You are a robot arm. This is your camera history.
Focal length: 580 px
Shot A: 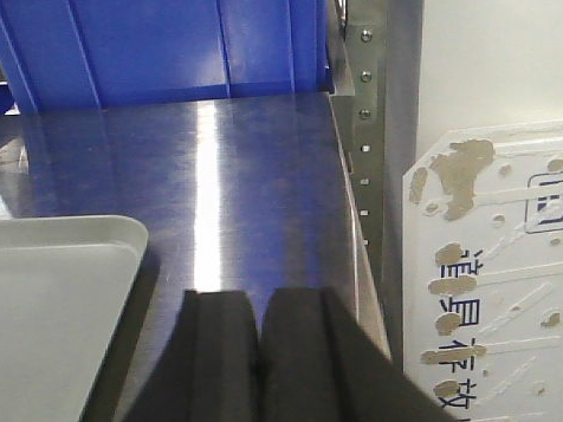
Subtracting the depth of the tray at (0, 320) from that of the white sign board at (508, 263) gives 23 in.
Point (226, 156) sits 19 in from the camera.
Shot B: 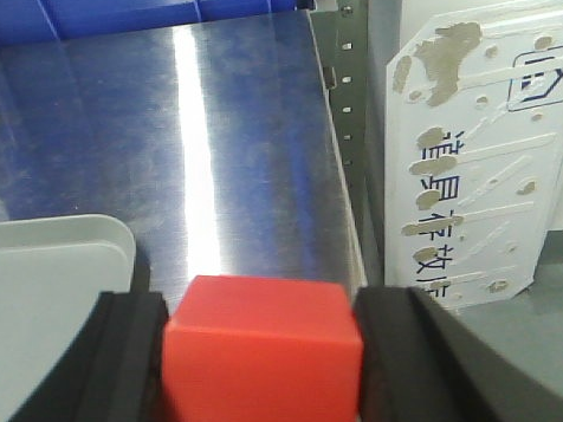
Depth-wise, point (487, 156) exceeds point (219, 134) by 20 in.
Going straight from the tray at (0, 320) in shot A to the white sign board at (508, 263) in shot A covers 30 in.
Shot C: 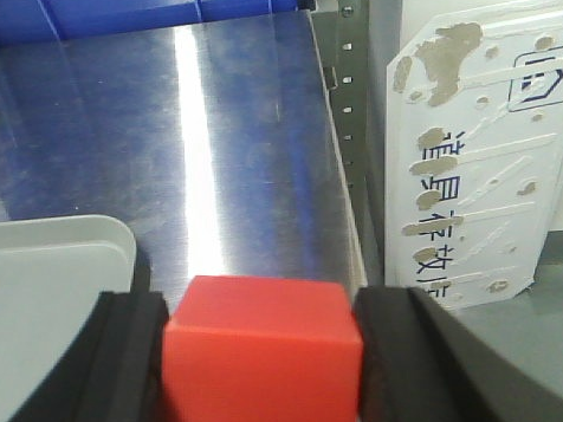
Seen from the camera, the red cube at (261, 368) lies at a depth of 4 in.
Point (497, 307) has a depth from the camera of 47 in.
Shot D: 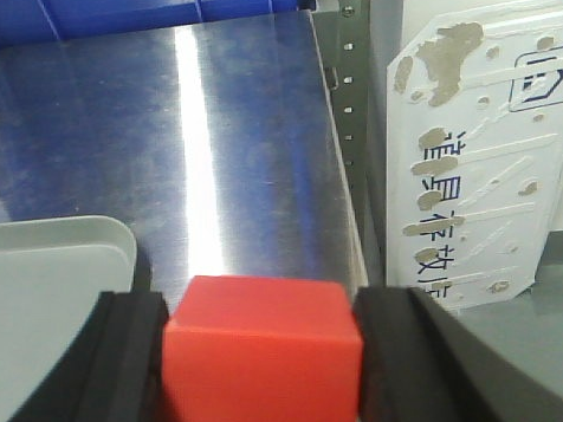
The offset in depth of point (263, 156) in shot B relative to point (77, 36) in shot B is -6 in.
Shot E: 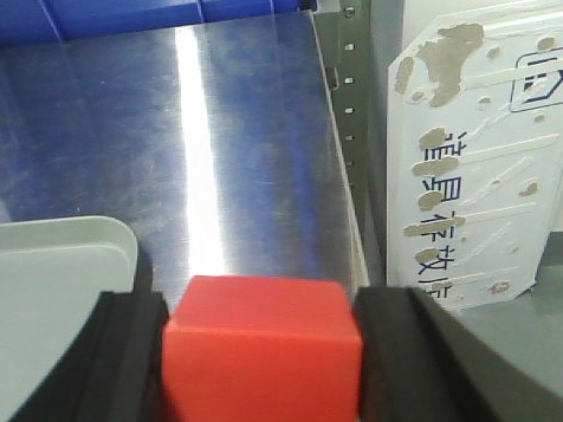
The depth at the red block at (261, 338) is 4 in.
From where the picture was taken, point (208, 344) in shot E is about 4 in away.
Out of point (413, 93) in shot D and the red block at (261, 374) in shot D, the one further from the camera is point (413, 93) in shot D.
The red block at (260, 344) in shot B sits 4 in from the camera.
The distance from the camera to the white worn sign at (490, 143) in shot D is 36 in.
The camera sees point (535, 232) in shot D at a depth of 42 in.
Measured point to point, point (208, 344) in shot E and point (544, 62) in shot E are 33 in apart.
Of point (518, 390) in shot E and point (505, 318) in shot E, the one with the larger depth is point (505, 318) in shot E.
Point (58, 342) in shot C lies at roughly 13 in from the camera.
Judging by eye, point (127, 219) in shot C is 15 in from the camera.
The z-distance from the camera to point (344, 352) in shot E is 4 in.
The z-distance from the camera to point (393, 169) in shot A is 36 in.
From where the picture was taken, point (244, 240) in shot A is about 15 in away.
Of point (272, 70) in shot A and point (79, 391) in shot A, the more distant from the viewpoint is point (272, 70) in shot A.
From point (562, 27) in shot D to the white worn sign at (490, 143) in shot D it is 8 in.
